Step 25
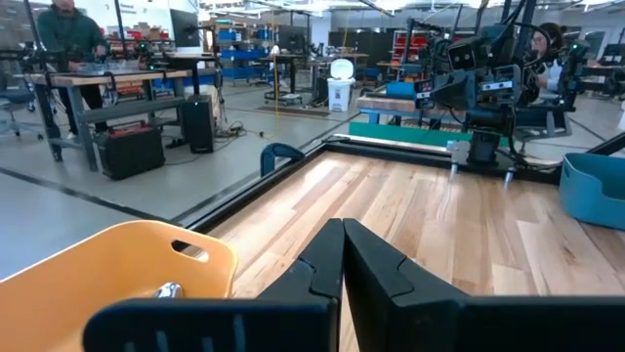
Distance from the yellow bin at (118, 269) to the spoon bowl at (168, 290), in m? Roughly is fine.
0.05 meters.
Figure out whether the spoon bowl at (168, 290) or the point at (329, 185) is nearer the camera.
The spoon bowl at (168, 290).
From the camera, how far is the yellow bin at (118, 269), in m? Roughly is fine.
0.31 meters.
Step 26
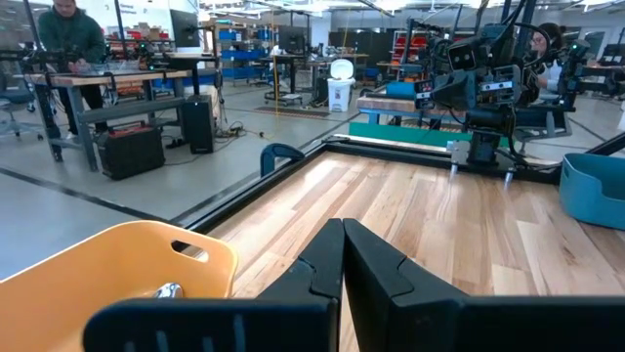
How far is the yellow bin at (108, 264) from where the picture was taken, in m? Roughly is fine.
0.30 meters.
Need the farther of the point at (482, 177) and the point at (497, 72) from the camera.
The point at (482, 177).
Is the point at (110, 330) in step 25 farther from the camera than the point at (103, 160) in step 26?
No.
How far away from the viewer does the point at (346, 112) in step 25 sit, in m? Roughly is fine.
5.59 meters.
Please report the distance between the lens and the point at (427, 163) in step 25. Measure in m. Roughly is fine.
0.73 meters.
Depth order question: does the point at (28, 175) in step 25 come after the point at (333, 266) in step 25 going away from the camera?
Yes.
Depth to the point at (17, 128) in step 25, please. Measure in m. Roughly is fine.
3.93 meters.
